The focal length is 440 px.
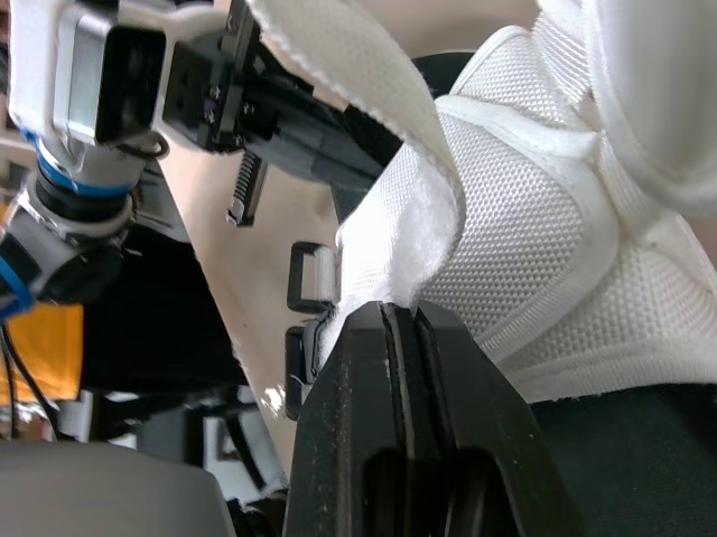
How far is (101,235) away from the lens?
0.301 m

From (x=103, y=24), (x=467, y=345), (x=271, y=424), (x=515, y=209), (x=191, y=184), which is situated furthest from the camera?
(x=191, y=184)

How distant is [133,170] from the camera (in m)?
0.276

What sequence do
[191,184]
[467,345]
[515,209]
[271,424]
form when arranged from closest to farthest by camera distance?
1. [467,345]
2. [515,209]
3. [271,424]
4. [191,184]

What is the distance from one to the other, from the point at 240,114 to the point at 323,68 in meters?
0.133

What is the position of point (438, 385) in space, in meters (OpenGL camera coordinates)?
(0.011, -0.017, -0.063)

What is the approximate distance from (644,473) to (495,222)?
0.077 meters

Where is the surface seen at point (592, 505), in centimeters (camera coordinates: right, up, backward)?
(6.4, -6.4, -11.8)

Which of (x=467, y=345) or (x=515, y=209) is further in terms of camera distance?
(x=515, y=209)

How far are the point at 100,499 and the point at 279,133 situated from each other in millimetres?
209

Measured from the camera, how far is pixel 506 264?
0.093 metres

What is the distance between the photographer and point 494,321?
94 mm

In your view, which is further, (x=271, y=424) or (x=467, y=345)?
(x=271, y=424)

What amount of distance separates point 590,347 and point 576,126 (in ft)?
0.159

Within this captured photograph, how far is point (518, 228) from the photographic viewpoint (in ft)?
0.309

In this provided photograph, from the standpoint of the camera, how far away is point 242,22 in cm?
16.5

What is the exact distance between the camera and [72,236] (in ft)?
0.945

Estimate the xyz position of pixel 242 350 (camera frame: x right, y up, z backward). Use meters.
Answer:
(-0.075, -0.052, -0.280)

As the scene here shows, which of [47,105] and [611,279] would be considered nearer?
[611,279]

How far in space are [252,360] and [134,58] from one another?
17.6cm

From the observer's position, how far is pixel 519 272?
91 millimetres

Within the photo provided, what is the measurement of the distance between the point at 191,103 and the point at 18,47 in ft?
0.185

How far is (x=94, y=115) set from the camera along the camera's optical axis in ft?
0.499
